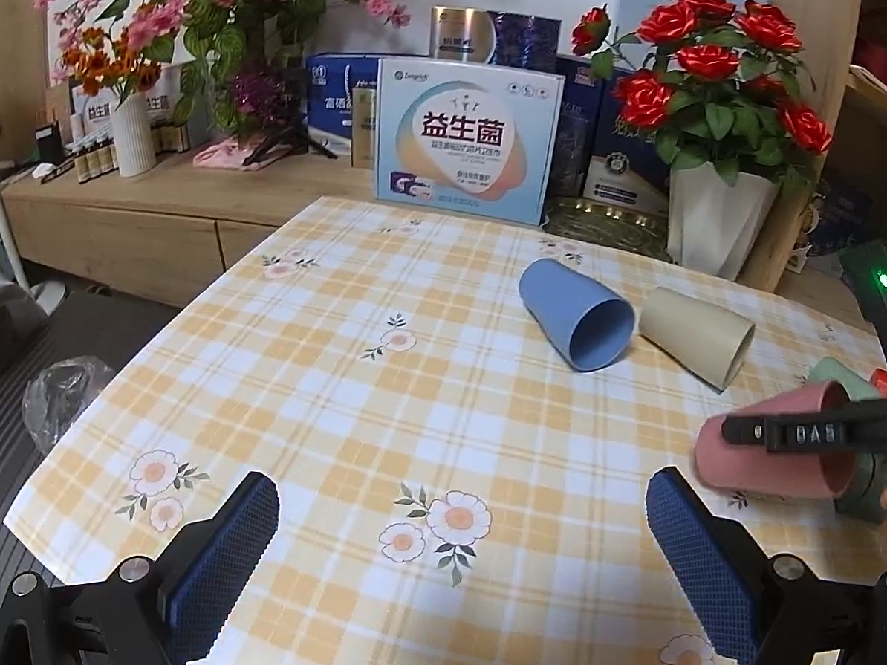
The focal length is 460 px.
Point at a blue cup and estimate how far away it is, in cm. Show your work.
Pixel: (605, 322)
Opposite edges: (535, 261), (620, 356)
Size in pixels = √((620 − 535)² + (356 − 261)²) = 127 px
Actual size ≈ 11.7 cm
Distance from the camera = focal length × actual size / size in pixels = 460 × 11.7 / 127 = 42.4 cm
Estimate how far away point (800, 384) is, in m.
0.405
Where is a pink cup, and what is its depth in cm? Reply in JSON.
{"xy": [724, 466], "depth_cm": 26.0}
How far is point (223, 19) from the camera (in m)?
0.663
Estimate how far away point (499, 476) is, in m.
0.295
